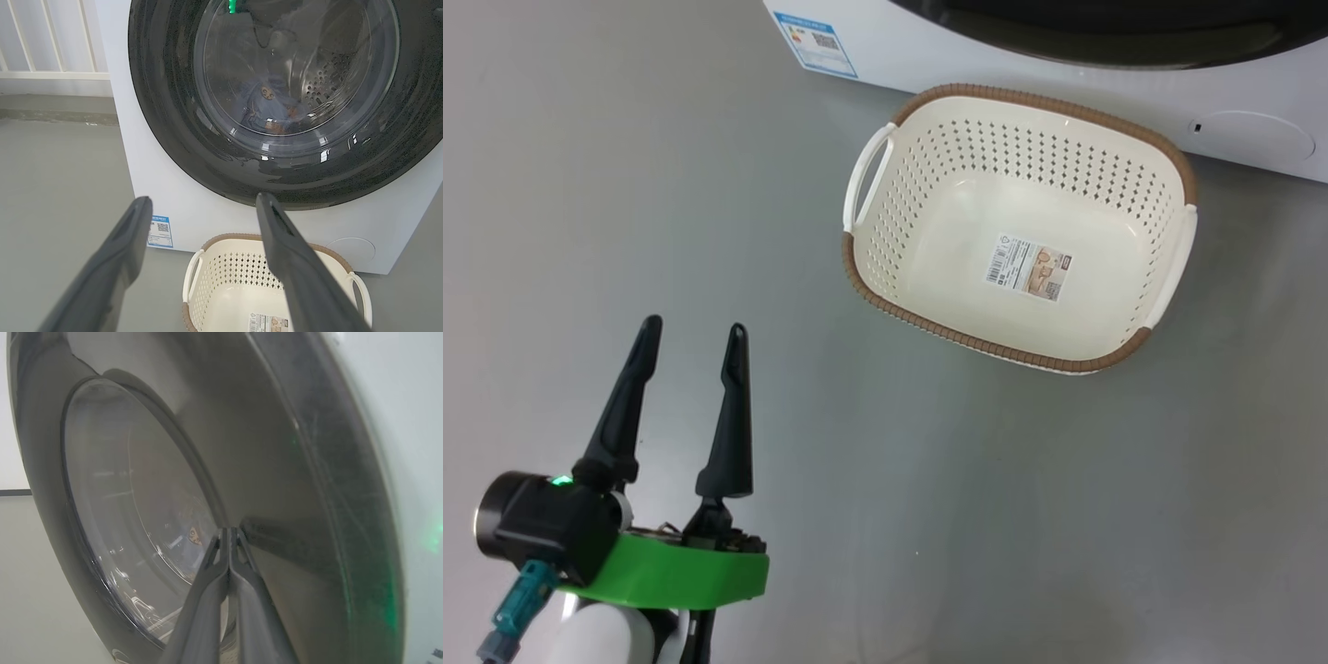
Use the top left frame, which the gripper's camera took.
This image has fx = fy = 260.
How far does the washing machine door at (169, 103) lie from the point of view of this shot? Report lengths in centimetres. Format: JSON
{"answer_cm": 40.3}

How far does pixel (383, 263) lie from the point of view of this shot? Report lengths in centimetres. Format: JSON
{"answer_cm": 55.8}

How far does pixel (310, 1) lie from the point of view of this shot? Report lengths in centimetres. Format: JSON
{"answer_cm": 34.0}

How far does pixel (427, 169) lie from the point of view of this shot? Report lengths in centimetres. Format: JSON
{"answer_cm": 42.4}

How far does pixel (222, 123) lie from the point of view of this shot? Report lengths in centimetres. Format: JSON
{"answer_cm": 45.2}

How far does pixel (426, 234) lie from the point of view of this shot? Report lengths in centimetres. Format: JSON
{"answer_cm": 69.2}

